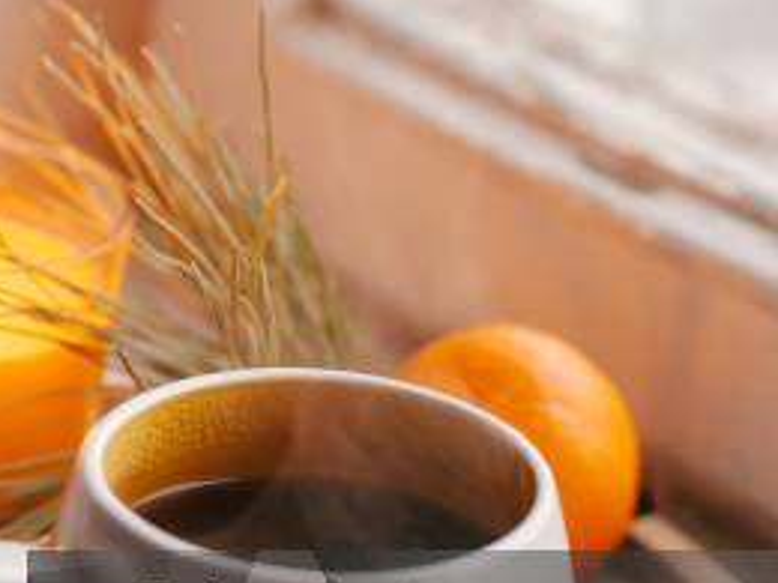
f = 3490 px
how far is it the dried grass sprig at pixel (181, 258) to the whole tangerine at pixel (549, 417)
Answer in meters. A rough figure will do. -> 0.10 meters
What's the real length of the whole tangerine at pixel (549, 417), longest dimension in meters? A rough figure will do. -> 0.05 meters
